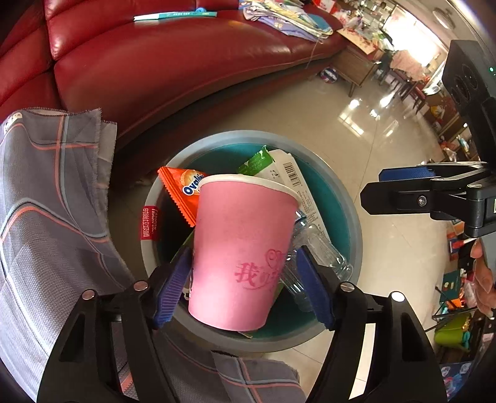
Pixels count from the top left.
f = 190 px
1. Any idea how wide the pink cup at <245, 217> is?
a) 5.5 cm b) 1.6 cm c) 3.0 cm d) 0.9 cm
a)
2. Estimate how far the teal bin at <219, 153> lies from the pink cup at <245, 217> in the physical scene.
a) 40.1 cm b) 23.0 cm c) 7.6 cm d) 13.2 cm
d)
